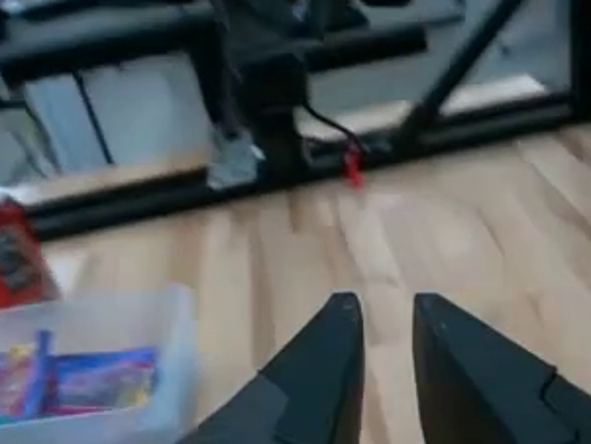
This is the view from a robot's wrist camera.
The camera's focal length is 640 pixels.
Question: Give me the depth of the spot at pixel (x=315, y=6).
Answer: Approx. 38.9 cm

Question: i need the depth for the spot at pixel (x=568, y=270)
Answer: Approx. 50.7 cm

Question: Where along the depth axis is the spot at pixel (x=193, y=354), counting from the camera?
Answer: Approx. 48.0 cm

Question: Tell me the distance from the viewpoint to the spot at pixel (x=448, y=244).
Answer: Approx. 57.2 cm

